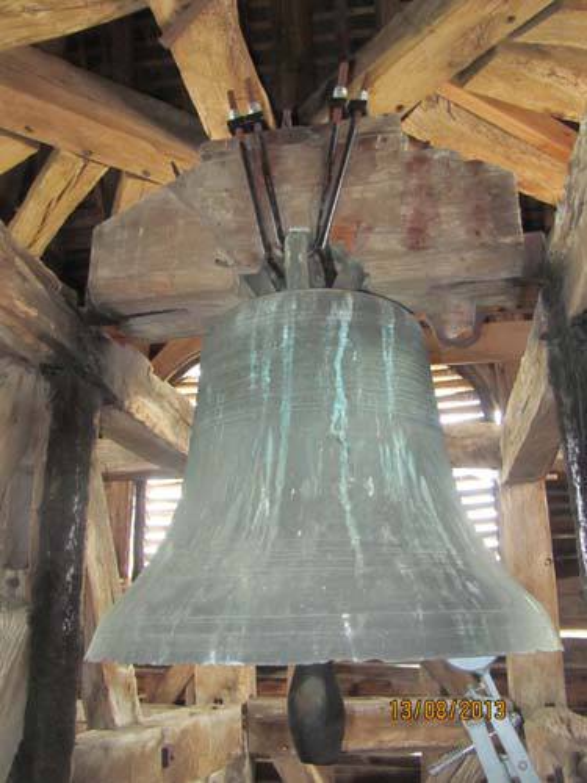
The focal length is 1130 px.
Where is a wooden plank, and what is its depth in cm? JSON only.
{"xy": [374, 224], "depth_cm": 293.2}
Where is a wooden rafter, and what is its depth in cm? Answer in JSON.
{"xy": [487, 146], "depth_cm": 362.7}
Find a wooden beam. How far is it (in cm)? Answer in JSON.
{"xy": [100, 595], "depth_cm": 332.2}
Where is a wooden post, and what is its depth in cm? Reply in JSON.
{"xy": [539, 583], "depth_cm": 434.7}
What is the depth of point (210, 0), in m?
2.862
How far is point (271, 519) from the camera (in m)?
2.377
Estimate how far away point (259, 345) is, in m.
2.589
